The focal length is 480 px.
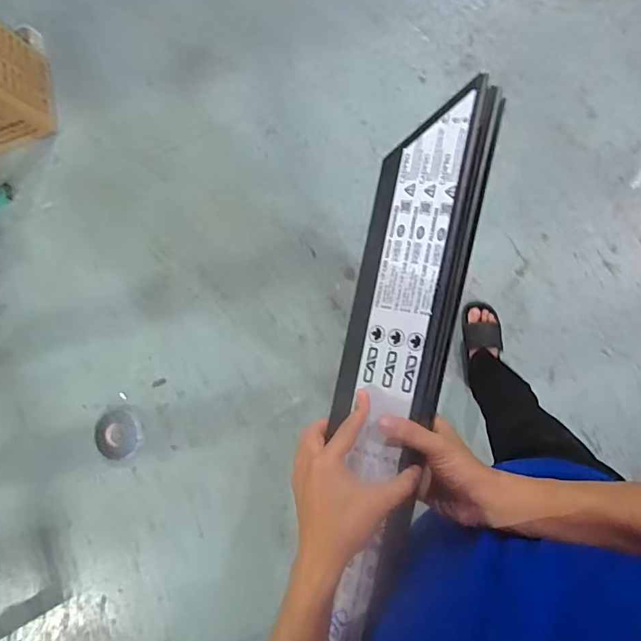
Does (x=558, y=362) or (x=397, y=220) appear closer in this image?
(x=397, y=220)

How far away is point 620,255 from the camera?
133.7 cm

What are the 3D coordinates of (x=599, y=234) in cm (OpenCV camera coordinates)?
(83.9, -25.7, 137.5)

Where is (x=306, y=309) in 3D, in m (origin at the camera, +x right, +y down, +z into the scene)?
(-0.042, -0.032, 1.649)

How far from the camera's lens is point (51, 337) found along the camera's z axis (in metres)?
1.975

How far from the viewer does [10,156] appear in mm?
2127

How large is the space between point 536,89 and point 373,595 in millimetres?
1555

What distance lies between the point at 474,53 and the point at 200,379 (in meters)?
1.445

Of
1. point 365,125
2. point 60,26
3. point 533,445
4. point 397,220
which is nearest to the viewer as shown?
point 397,220

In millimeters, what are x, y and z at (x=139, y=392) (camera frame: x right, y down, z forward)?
(-658, 272, 1834)

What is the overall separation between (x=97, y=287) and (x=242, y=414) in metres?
0.747

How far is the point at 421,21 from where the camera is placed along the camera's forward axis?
1663 millimetres

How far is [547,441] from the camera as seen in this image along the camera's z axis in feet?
2.297

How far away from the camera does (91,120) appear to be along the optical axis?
205.8cm

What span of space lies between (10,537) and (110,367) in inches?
32.46

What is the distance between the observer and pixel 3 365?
2049 millimetres

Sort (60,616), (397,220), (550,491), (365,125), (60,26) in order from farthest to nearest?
1. (60,26)
2. (60,616)
3. (365,125)
4. (397,220)
5. (550,491)

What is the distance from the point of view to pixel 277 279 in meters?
1.705

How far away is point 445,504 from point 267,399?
1227mm

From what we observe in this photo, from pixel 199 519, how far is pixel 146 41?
1.841 metres

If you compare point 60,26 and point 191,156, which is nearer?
point 191,156

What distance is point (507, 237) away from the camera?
4.749ft

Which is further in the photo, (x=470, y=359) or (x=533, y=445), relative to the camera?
(x=470, y=359)
